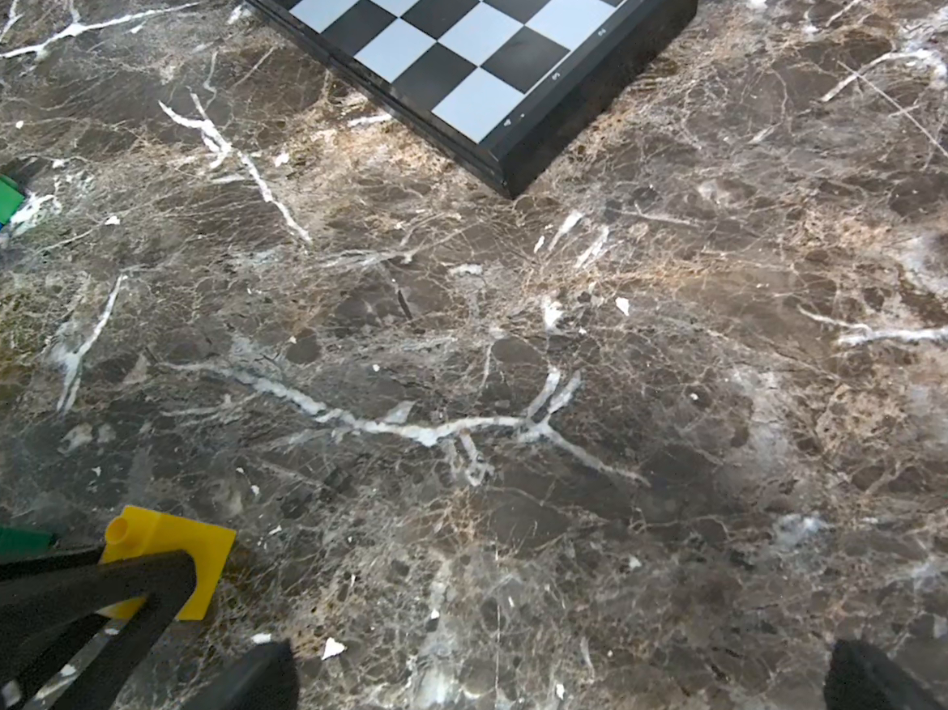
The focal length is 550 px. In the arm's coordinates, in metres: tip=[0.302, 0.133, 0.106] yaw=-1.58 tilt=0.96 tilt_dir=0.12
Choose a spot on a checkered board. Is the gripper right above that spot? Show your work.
Checkered board: at (484, 6)
Where the gripper would land: (610, 664)
Gap right in the picture ~ -0.051 m
Gap up in the picture ~ 0.278 m
Picture right, in the arm's axes = (cos(yaw), sin(yaw)) = (cos(-1.58), sin(-1.58)) = (-0.009, -1.000)
Picture up, in the arm's axes = (-sin(yaw), cos(yaw)) = (1.000, -0.009)
Move = gap right * picture right + gap up * picture up = -0.051 * (-0.009, -1.000) + 0.278 * (1.000, -0.009) = (0.278, 0.048) m
Target = tip + move = (0.302, 0.133) + (0.278, 0.048) = (0.580, 0.181) m
Distance to move = sqrt(0.278**2 + 0.048**2) = 0.282 m
Lined up (within 0.02 m)? 0.282 >= 0.02, so no
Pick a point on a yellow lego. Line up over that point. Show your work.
Yellow lego: at (144, 532)
Where the gripper would land: (610, 664)
Gap right in the picture ~ -0.152 m
Gap up in the picture ~ 0.035 m
Picture right, in the arm's axes = (cos(yaw), sin(yaw)) = (cos(-1.58), sin(-1.58)) = (-0.009, -1.000)
Picture up, in the arm's axes = (-sin(yaw), cos(yaw)) = (1.000, -0.009)
Move = gap right * picture right + gap up * picture up = -0.152 * (-0.009, -1.000) + 0.035 * (1.000, -0.009) = (0.036, 0.152) m
Target = tip + move = (0.302, 0.133) + (0.036, 0.152) = (0.338, 0.285) m
Distance to move = sqrt(0.036**2 + 0.152**2) = 0.156 m
Lined up already (within 0.02 m)? 0.156 >= 0.02, so no
